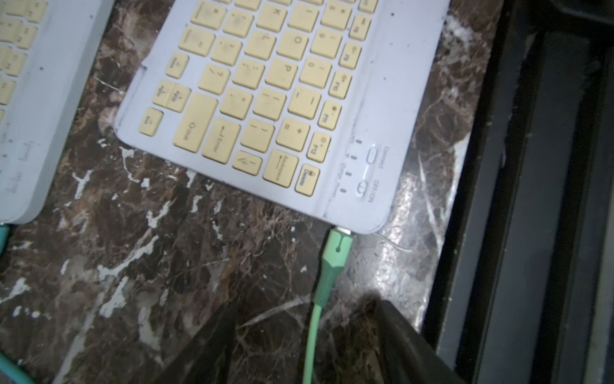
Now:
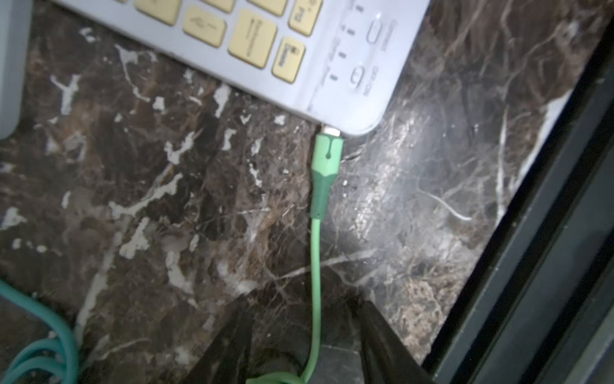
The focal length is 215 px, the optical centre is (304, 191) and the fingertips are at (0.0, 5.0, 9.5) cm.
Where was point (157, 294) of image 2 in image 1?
[127, 354]
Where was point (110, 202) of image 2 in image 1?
[99, 265]
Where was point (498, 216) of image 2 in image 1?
[438, 246]
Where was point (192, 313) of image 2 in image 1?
[158, 372]
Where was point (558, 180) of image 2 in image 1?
[483, 206]
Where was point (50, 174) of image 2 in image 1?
[57, 246]
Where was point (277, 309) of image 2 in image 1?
[239, 362]
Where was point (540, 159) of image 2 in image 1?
[461, 190]
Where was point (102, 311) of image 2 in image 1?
[75, 376]
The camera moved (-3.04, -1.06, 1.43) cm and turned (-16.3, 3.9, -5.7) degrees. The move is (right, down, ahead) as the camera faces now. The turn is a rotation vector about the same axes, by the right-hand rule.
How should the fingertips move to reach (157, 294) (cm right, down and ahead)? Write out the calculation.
In image 1: (127, 354)
Lens distortion: small
With the camera's turn undone = (127, 354) rotated by (16.3, -3.9, 5.7) degrees = (118, 263)
Shift in x = 118 − 157 = -39 px
Pixels from centre = 118 − 304 = -186 px
Depth = (focal length × move right − pixels from centre × move ahead) / shift = (215 × (-3.04) − (-186) × 1.43) / (-39) = (-653.6 − (-265.98)) / (-39) = -387.62 / (-39) = 9.9 cm
Right of the camera ≈ -6.8 cm
Down from the camera ≈ 4.5 cm
From the fingertips = (right, down, depth) − fingertips = (-6.8, 4.5, 9.9) − (0.0, 5.0, 9.5) = (-6.8, -0.5, 0.4) cm
Is that point where the fingertips would close? no
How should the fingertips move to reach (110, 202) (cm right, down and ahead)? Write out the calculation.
In image 1: (99, 265)
Lens distortion: small
With the camera's turn undone = (99, 265) rotated by (16.3, -3.9, 5.7) degrees = (76, 182)
Shift in x = 76 − 110 = -34 px
Pixels from centre = 76 − 304 = -228 px
Depth = (focal length × move right − pixels from centre × move ahead) / shift = (215 × (-3.04) − (-228) × 1.43) / (-34) = (-653.6 − (-326.04)) / (-34) = -327.56 / (-34) = 9.6 cm
Right of the camera = (x − centre x) × depth / focal length = (110 − 304) × 9.6 / 215 = -8.7 cm
Down from the camera = (y − centre y) × depth / focal length = (202 − 191) × 9.6 / 215 = 0.5 cm
From the fingertips = (right, down, depth) − fingertips = (-8.7, 0.5, 9.6) − (0.0, 5.0, 9.5) = (-8.7, -4.5, 0.1) cm
Is that point where the fingertips would close? no
